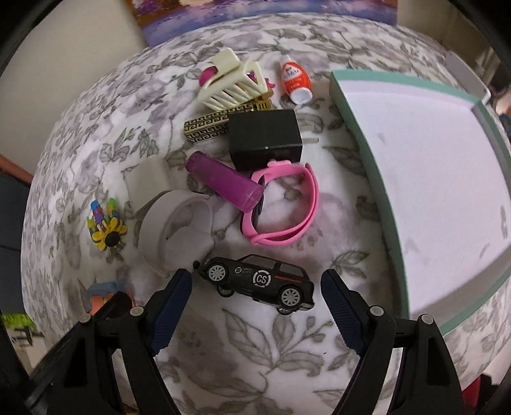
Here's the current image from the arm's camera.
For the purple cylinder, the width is 2.0cm.
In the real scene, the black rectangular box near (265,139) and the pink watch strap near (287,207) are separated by 5.1cm, point to point.
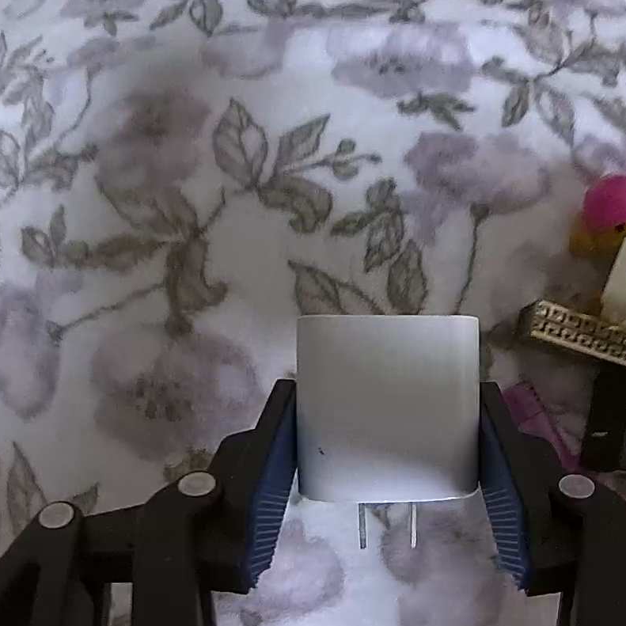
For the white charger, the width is 3.9cm.
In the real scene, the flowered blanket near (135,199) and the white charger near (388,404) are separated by 16.5cm, point to point.
